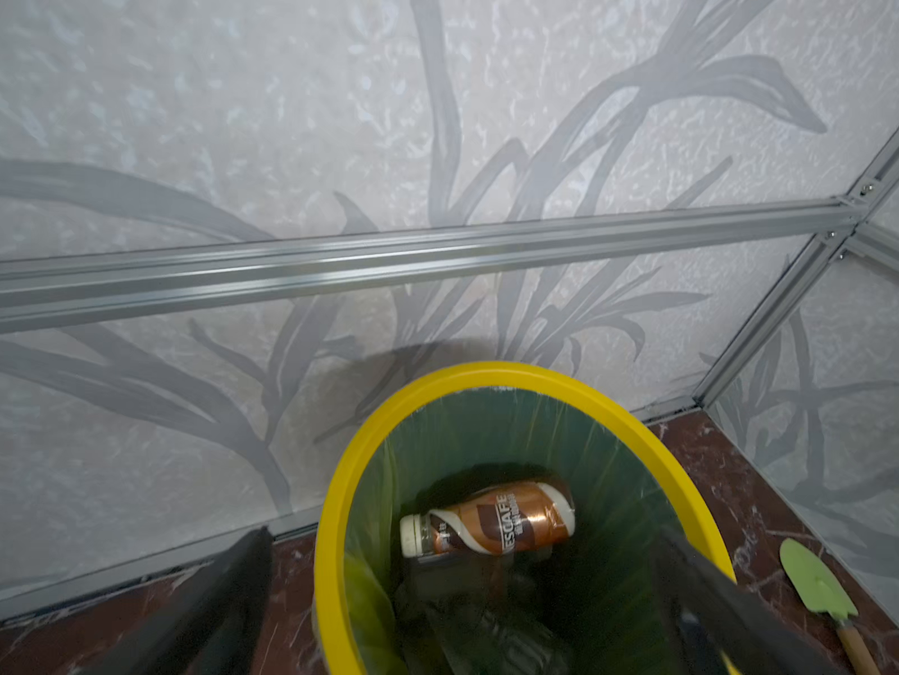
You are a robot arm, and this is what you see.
The correct sideways move for the gripper to avoid the brown bottle is to the left.
the on-screen vertical direction for getting the brown bottle to the bin at (479, 413) is up
The gripper backs away from the bin at (479, 413) by moving to the left.
